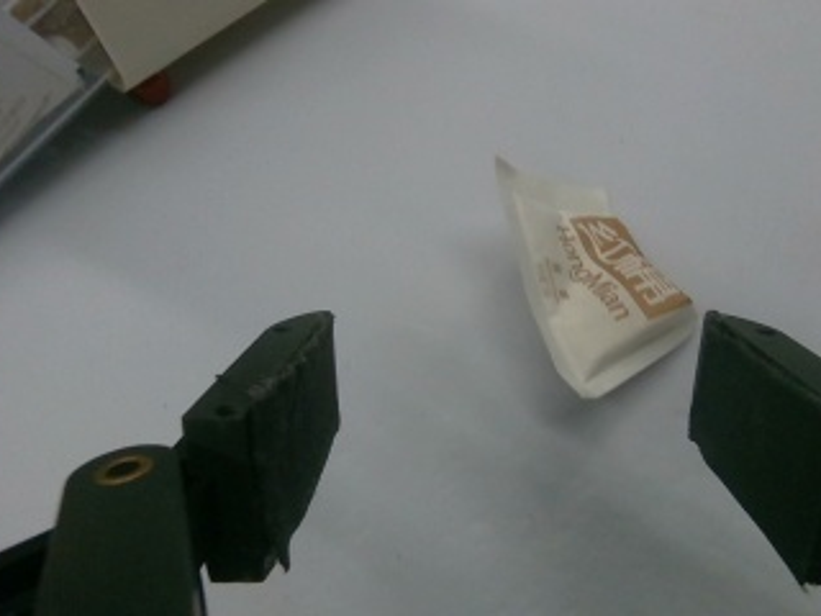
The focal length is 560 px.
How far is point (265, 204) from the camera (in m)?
0.189
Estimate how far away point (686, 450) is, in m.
0.134
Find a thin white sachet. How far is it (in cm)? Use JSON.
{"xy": [614, 314], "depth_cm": 13.8}
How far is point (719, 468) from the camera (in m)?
0.088
